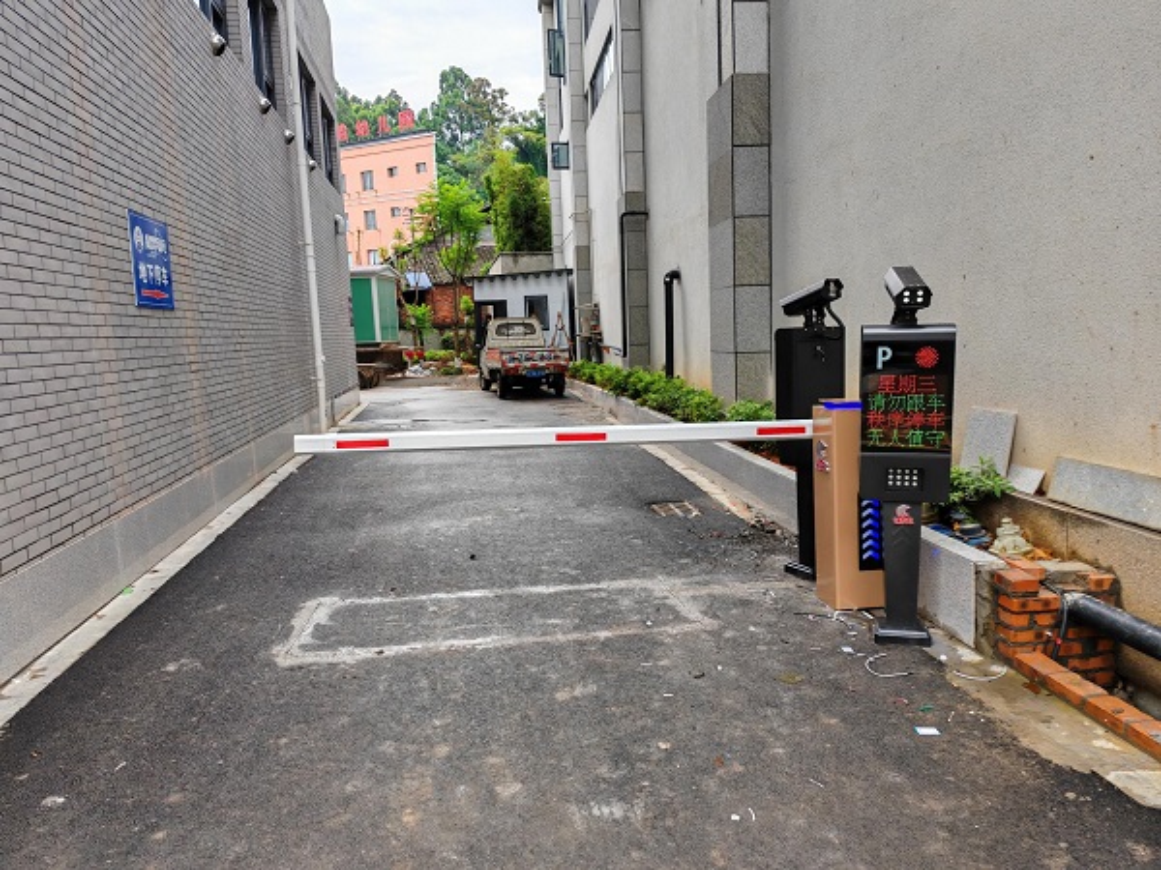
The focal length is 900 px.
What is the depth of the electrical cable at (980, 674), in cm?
378.8
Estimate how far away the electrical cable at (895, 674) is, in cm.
390.6
